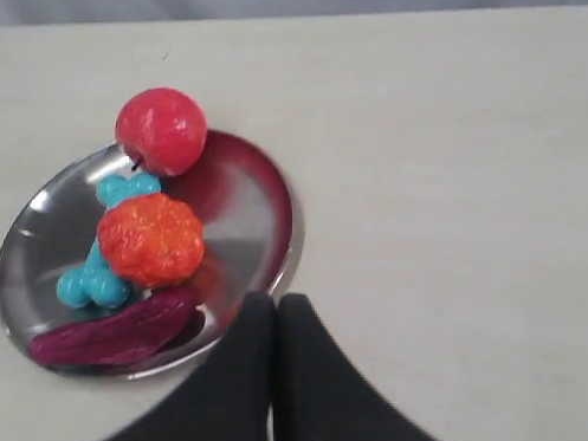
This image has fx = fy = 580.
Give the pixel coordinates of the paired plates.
No paired plates in view, so I can't say.
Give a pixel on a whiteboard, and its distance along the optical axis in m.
I'd need a view that shows the whiteboard, and this one doesn't.
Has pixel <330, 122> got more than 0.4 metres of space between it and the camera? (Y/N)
Y
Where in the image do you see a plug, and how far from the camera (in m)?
The camera can't see the plug from here.
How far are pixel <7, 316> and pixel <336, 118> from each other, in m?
Roughly 0.337 metres in a straight line.
